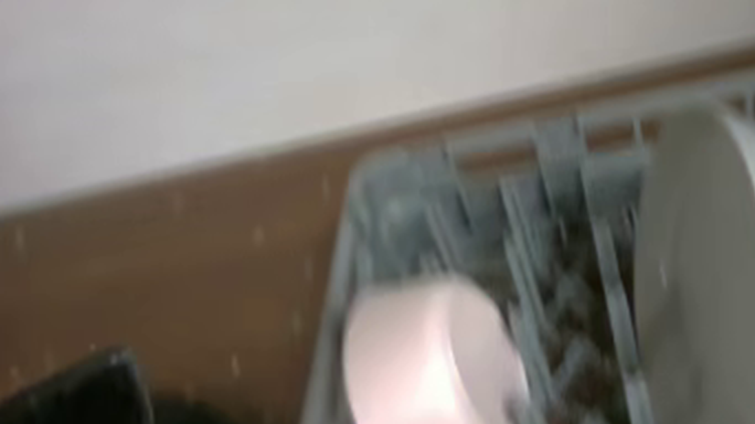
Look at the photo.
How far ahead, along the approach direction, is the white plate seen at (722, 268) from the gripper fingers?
Looks like 209 millimetres.
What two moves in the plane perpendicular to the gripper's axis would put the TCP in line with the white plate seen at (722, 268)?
To line the gripper up with the white plate seen at (722, 268) in its own frame, it should move 112 millimetres to the right and 132 millimetres down.
